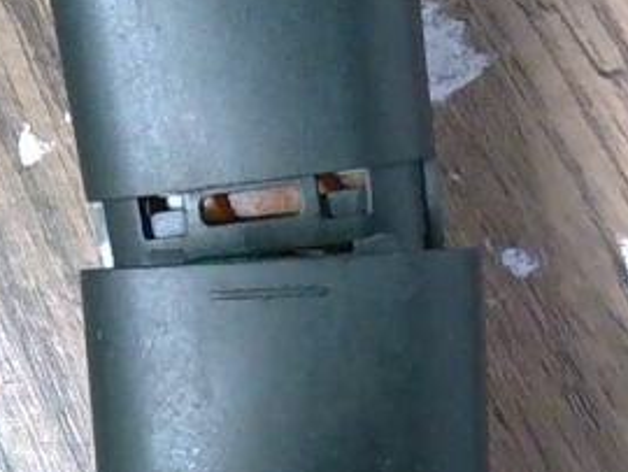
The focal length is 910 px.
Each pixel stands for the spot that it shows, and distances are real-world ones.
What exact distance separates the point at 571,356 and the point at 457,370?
0.137 ft

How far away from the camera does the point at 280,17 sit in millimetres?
90

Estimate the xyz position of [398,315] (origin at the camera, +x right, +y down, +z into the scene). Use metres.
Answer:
(0.008, 0.007, 0.082)

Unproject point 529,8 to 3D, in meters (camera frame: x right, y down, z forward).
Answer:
(0.030, -0.032, 0.131)

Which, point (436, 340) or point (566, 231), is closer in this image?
point (436, 340)

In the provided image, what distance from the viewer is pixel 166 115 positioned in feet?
0.298

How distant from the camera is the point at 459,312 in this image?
84 mm

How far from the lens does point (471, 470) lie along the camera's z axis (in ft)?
0.273

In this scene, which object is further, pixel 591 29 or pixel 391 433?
pixel 591 29

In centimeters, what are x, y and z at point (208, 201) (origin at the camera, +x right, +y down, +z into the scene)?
(-1.0, -0.3, 9.2)

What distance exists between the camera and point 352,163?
0.088 metres

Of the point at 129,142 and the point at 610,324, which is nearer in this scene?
the point at 129,142

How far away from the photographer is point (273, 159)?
0.291 feet

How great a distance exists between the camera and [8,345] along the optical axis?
5.23 inches

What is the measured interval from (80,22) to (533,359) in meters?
0.069

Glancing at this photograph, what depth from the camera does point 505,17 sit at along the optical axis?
13.2 cm

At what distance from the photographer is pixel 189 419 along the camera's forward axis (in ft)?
0.270

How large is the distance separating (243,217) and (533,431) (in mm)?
52

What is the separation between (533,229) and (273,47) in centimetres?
5.1

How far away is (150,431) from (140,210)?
0.022 m
